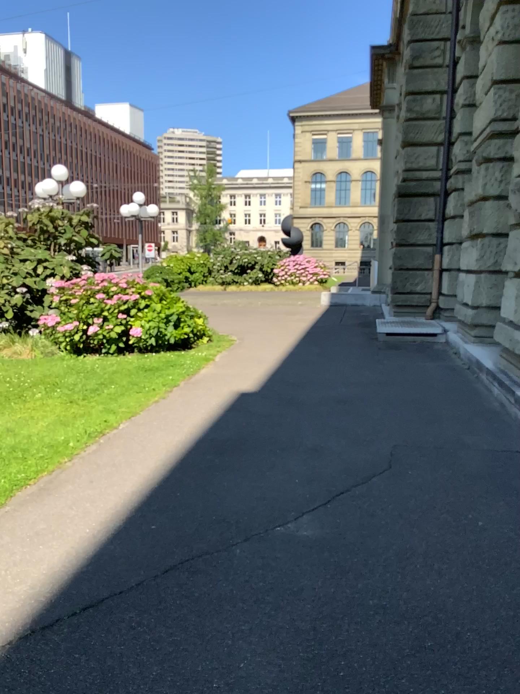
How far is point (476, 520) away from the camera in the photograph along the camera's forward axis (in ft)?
10.7

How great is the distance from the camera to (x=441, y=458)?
4.22 metres

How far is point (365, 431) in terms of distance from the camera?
4.83m

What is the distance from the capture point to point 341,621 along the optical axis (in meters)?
2.38

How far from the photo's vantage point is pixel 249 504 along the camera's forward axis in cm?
347

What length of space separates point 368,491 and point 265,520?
2.57 ft

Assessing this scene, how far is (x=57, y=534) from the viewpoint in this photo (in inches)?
122

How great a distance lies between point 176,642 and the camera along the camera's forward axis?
2.26m

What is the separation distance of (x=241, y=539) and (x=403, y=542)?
0.86m

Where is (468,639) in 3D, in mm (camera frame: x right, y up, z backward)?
(829, -1186, -2246)

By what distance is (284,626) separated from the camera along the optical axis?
2352 millimetres

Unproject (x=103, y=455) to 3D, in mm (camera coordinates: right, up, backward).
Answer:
(-1157, -860, -4215)

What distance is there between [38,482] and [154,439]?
1.06m

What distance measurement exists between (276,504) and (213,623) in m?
1.16

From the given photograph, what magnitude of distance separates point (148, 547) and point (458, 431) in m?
2.93

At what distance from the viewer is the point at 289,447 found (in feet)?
14.6

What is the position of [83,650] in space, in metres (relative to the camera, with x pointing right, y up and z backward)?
(-0.68, -1.21, -2.21)
